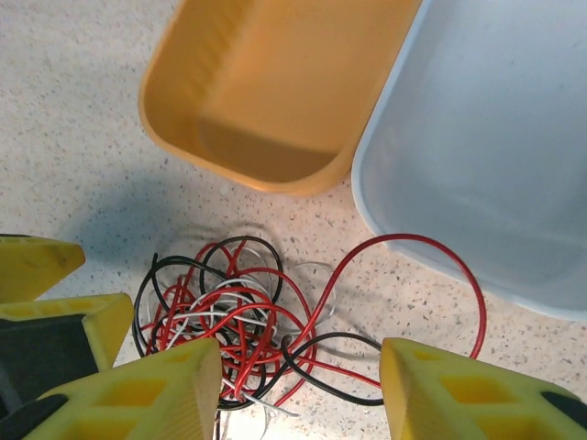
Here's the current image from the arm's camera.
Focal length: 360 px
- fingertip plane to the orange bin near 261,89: 25 cm
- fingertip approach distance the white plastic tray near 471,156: 18 cm
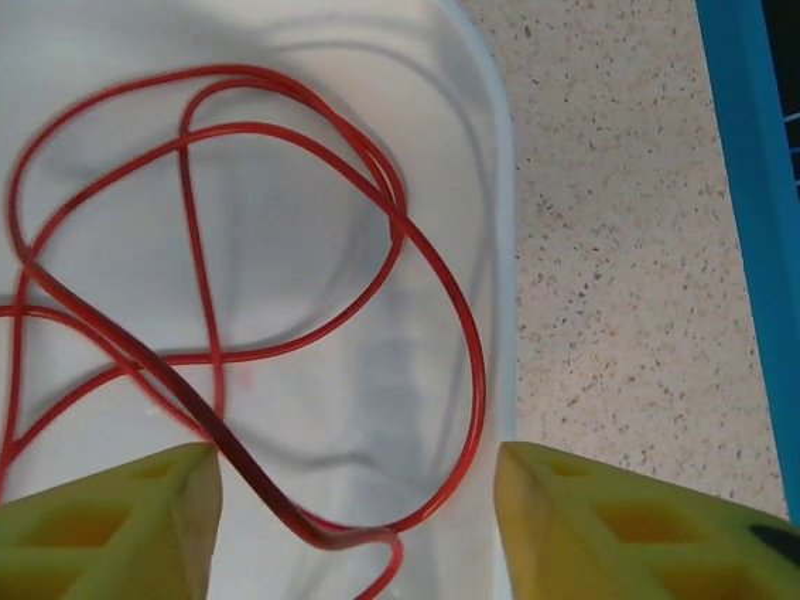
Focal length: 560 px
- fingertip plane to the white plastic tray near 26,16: 10 cm
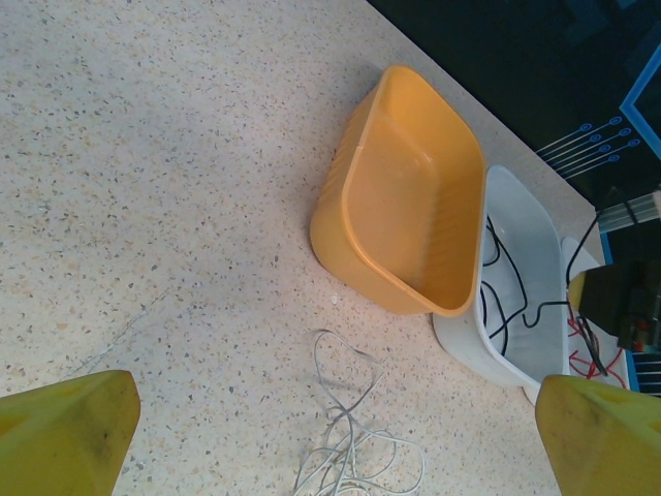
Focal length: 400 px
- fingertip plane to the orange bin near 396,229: 32 cm
